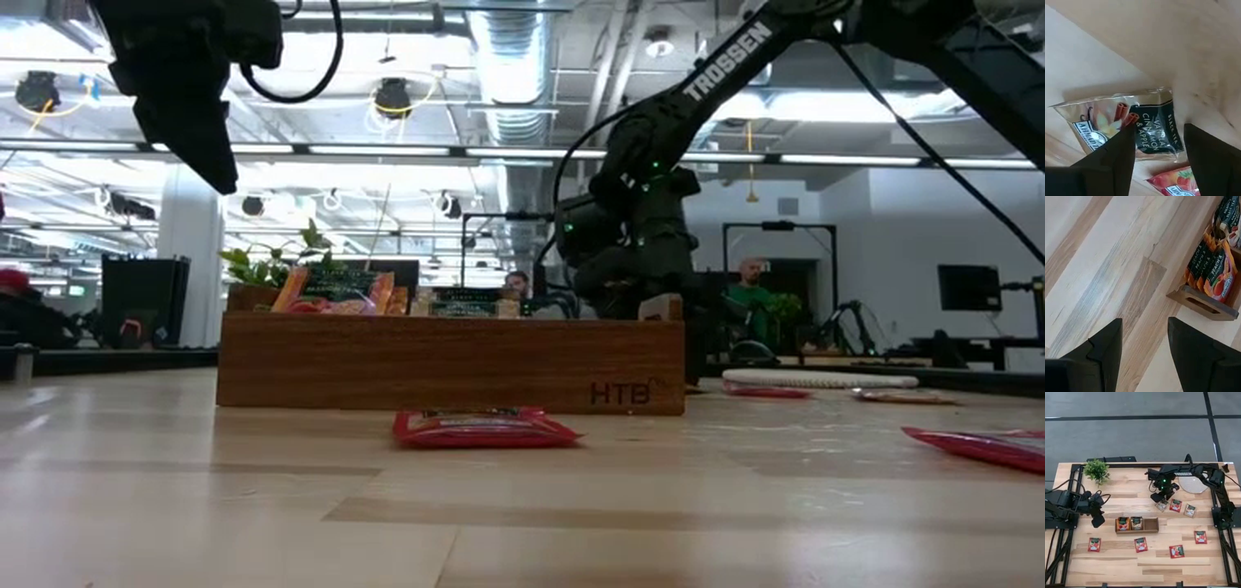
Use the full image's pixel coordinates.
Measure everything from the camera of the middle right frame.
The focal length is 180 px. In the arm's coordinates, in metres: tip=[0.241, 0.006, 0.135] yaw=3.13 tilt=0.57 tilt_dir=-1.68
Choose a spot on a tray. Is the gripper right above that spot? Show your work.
Tray: at (1210, 305)
Spot straight below the gripper: (1132, 330)
Error right in the image ≈ 0.082 m
Error up in the image ≈ 0.026 m
Image right, in the arm's axes = (cos(yaw), sin(yaw)) = (cos(3.13), sin(3.13)) = (-1.000, 0.012)
Image up, in the arm's axes = (-sin(yaw), cos(yaw)) = (-0.012, -1.000)
Move = error right · image right + error up · image up = 0.082 · (-1.000, 0.012) + 0.026 · (-0.012, -1.000) = (-0.082, -0.025) m
New position = tip + move = (0.241, 0.006) + (-0.082, -0.025) = (0.159, -0.019) m
Distance to move = √((-0.082)² + (-0.025)²) = 0.086 m
Lined up (within 0.02 m)? 0.086 ≥ 0.02, so no
